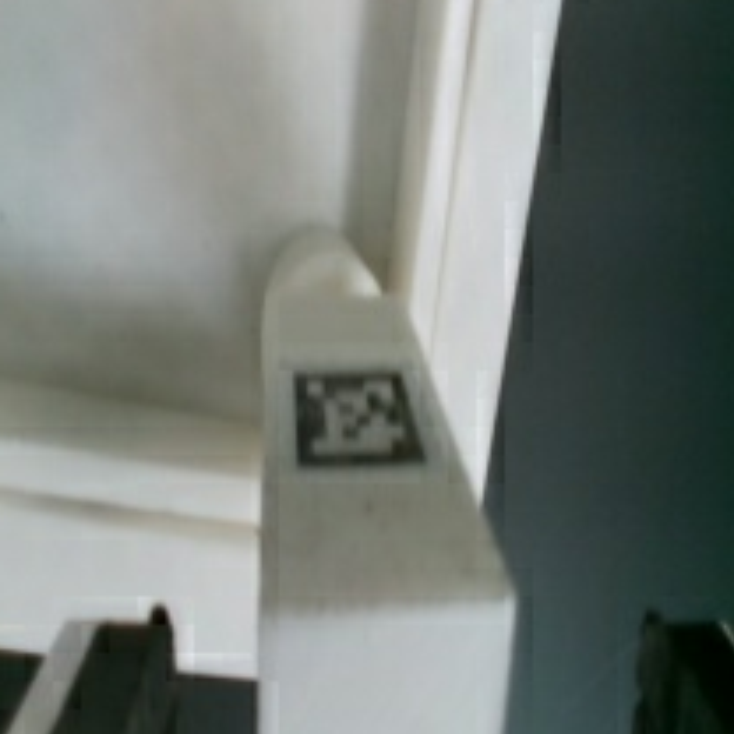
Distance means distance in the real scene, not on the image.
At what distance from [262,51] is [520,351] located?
95 mm

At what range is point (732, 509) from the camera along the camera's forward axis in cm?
21.2

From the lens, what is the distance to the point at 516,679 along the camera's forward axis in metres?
0.199

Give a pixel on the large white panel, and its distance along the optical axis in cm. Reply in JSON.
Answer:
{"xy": [146, 224], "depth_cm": 14.8}

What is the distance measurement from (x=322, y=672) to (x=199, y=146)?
0.107 m

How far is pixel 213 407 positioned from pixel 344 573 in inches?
3.94

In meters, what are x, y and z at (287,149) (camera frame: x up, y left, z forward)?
(0.034, 0.022, 0.154)

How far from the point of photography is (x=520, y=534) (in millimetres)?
191

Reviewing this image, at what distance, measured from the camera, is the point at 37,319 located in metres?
0.145

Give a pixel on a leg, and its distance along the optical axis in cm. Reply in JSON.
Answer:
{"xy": [365, 506], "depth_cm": 7.6}

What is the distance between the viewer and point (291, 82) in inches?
5.96

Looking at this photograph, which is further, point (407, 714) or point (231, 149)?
point (231, 149)

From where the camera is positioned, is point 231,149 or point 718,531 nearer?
point 231,149

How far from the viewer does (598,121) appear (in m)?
0.176

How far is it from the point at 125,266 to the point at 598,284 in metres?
0.145

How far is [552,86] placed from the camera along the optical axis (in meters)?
0.171

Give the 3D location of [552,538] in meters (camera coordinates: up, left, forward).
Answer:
(-0.034, -0.065, 0.195)

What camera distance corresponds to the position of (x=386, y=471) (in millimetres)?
82

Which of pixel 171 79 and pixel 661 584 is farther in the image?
pixel 661 584
